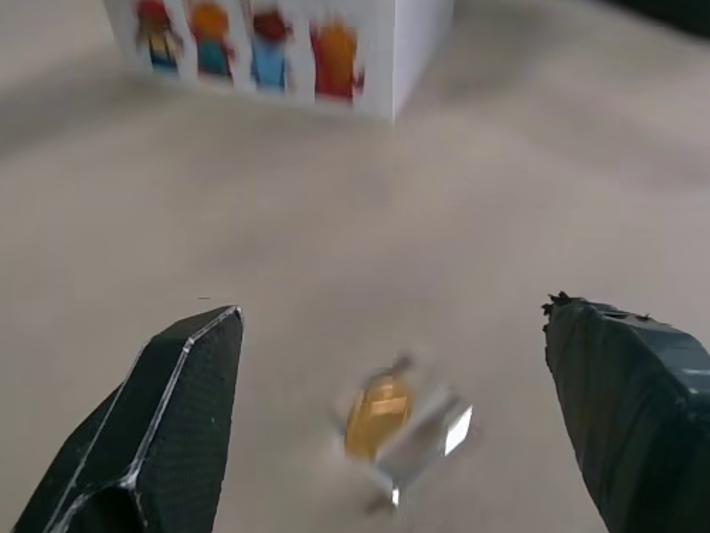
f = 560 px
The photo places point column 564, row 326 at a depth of 9.7 cm.
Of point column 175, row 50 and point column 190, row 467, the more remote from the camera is point column 175, row 50.
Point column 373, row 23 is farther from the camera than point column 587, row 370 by 14.8 cm.
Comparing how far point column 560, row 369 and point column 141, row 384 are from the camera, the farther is point column 560, row 369.
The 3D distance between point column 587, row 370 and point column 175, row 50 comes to 25.8 cm.
